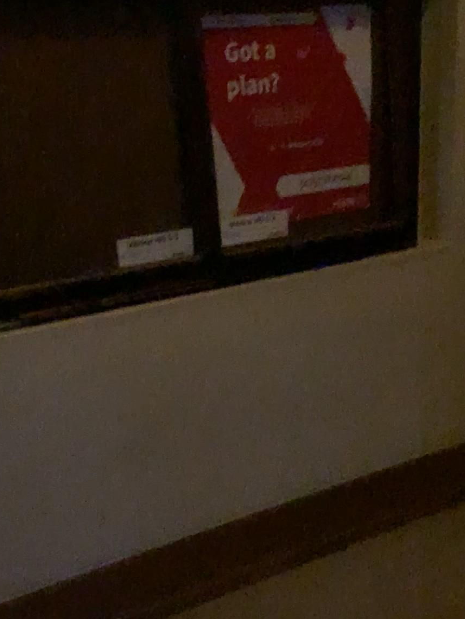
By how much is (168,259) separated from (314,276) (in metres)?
0.50

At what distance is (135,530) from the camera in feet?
8.21

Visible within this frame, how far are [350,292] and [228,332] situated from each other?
466 mm

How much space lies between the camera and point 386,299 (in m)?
2.87

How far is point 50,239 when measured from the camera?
91.5 inches

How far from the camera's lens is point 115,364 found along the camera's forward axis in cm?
237

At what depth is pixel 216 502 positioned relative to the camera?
265 centimetres

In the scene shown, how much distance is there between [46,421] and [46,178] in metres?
0.65

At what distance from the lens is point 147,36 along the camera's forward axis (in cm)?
236

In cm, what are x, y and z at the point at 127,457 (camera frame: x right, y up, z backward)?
(-30, -43, -244)

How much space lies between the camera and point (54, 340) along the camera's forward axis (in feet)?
7.41

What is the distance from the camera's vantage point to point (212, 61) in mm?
2465

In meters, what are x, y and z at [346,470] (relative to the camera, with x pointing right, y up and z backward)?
(0.39, -0.55, -2.91)

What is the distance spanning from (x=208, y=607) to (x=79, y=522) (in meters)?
0.53

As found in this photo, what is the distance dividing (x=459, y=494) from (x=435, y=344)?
0.60 m

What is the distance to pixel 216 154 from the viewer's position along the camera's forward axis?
99.2 inches

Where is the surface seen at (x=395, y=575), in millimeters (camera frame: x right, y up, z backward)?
(522, -854, -2751)
